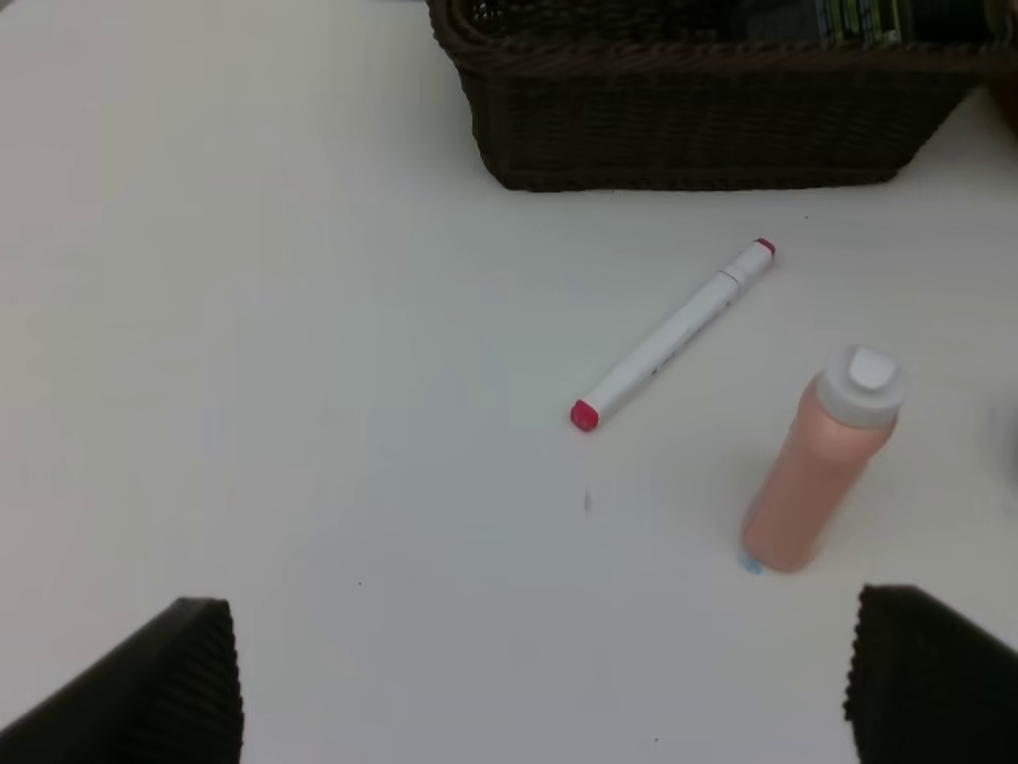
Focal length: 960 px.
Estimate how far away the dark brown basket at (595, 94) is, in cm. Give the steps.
True span ≈ 24.8 cm
Edges: (468, 95), (963, 95)
Span in the image = 963 − 468 = 495 px
Depth = focal length × true span / span in the image = 960 × 24.8 / 495 = 48.1 cm
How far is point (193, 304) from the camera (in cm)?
49.5
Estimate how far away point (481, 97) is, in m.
0.49
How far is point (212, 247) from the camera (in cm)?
51.9
